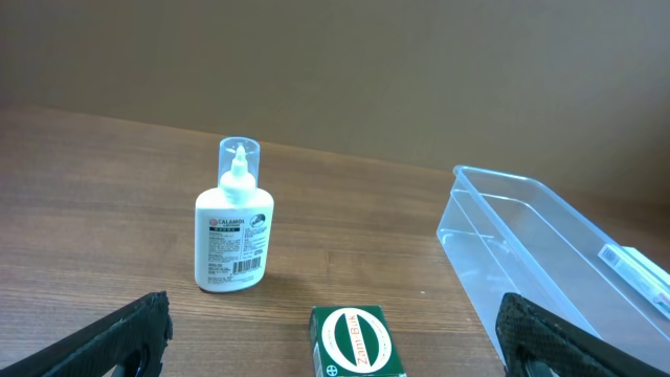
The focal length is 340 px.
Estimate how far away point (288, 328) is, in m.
0.29
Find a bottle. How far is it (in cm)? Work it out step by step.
Location: (233, 205)
Edges: (195, 214), (272, 214)
Span in pixels = 272 − 195 = 77 px
Real span ≈ 6.0 cm
Distance from the camera = focal length × real span ÷ span in pixels = 340 × 6.0 ÷ 77 = 26.5 cm
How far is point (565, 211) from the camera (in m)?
0.41
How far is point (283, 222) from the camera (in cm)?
42.0
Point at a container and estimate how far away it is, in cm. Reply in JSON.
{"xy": [508, 237], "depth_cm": 31.3}
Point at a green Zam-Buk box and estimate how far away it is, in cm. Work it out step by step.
Location: (354, 351)
Edges: (312, 341), (392, 341)
Span in pixels = 392 − 312 = 80 px
Real span ≈ 6.4 cm
Distance from the camera = focal length × real span ÷ span in pixels = 340 × 6.4 ÷ 80 = 27.2 cm
